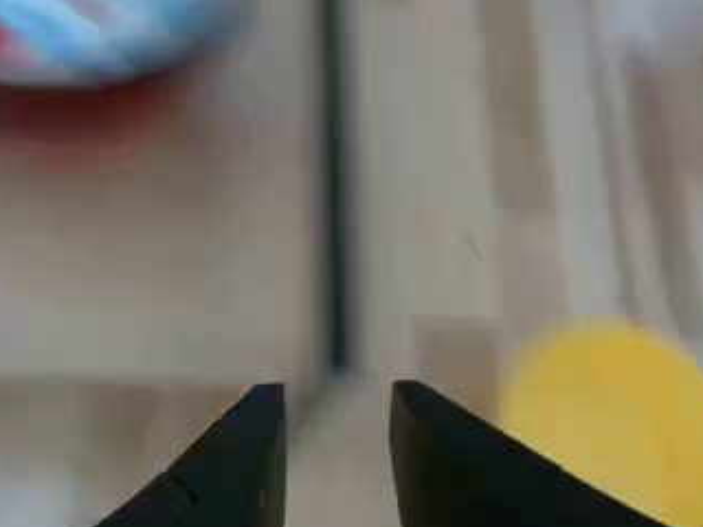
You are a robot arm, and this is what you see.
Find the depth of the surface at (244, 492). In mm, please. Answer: 68 mm
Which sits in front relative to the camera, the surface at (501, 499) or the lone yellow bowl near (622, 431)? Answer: The surface at (501, 499)
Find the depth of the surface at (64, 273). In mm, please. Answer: 221 mm
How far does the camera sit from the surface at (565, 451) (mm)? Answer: 373 mm
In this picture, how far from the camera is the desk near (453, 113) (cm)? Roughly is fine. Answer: 47 cm
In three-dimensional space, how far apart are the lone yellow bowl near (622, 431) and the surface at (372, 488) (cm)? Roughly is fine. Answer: 14 cm
